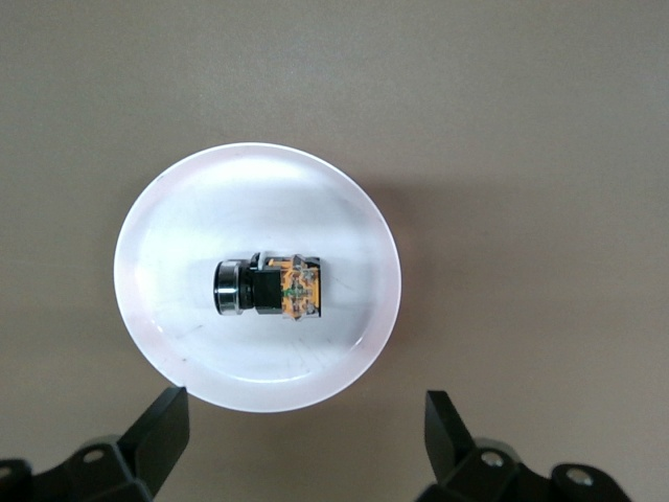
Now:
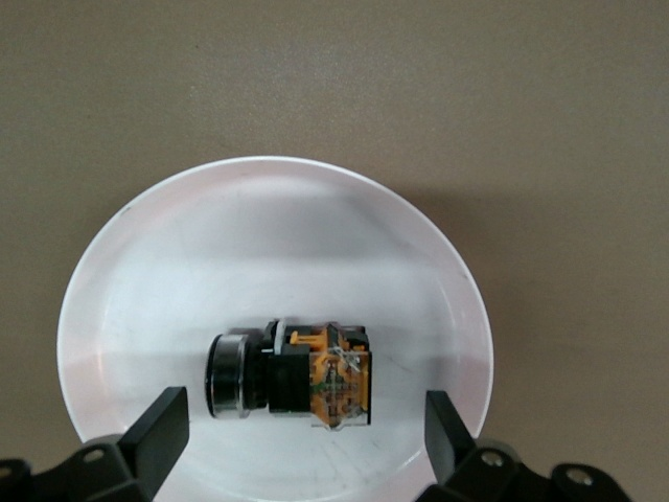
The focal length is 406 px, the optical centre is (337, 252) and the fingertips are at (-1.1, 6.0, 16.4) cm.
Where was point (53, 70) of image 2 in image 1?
[99, 81]
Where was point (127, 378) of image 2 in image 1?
[158, 294]
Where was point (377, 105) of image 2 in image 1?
[325, 108]
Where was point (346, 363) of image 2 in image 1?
[304, 276]
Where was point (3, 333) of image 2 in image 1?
[71, 266]
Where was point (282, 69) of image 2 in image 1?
[261, 83]
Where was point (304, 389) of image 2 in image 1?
[277, 293]
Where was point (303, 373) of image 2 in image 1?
[276, 282]
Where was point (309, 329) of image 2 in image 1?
[282, 258]
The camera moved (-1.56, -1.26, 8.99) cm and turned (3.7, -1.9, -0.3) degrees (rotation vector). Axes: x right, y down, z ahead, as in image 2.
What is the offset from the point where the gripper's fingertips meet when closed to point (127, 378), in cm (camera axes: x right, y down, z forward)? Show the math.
Match in image 1: (158, 294)
Lens distortion: small
With the camera's turn undone = (158, 294) rotated by (-3.7, 1.9, 0.3) degrees = (172, 319)
Parallax in y = 319 - 378 = -59 px
Pixels from centre = 319 - 252 = 67 px
Depth = (focal length · move down - pixels from centre · move ahead) / parallax = (406 · (-1.26) - 67 · 8.99) / (-59) = (-511.56 - 602.33) / (-59) = -1113.89 / (-59) = 18.9 cm
Right of the camera = (x - centre x) · depth / focal length = (127 - 337) · 18.9 / 406 = -9.8 cm
Down from the camera = (y - centre y) · depth / focal length = (378 - 252) · 18.9 / 406 = 5.9 cm
Offset = (right, down, depth) - fingertips = (-9.8, 5.9, 18.9) - (-1.1, 6.0, 16.4) = (-8.7, -0.1, 2.5) cm
Would the fingertips close on that exact spot? no
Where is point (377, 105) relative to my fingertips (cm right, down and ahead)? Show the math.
Match in image 1: (325, 108)
Lens distortion: small
With the camera's turn undone = (325, 108) rotated by (-3.7, 1.9, 0.3) degrees = (339, 137)
Parallax in x = 339 - 377 = -38 px
Pixels from centre = 339 - 337 = 2 px
Depth = (focal length · move right - pixels from centre · move ahead) / parallax = (406 · (-1.56) - 2 · 8.99) / (-38) = (-633.36 - 17.98) / (-38) = -651.34 / (-38) = 17.1 cm
Right of the camera = (x - centre x) · depth / focal length = (377 - 337) · 17.1 / 406 = 1.7 cm
Down from the camera = (y - centre y) · depth / focal length = (105 - 252) · 17.1 / 406 = -6.2 cm
Offset = (right, down, depth) - fingertips = (1.7, -6.2, 17.1) - (-1.1, 6.0, 16.4) = (2.8, -12.2, 0.7) cm
Would the fingertips close on that exact spot? no
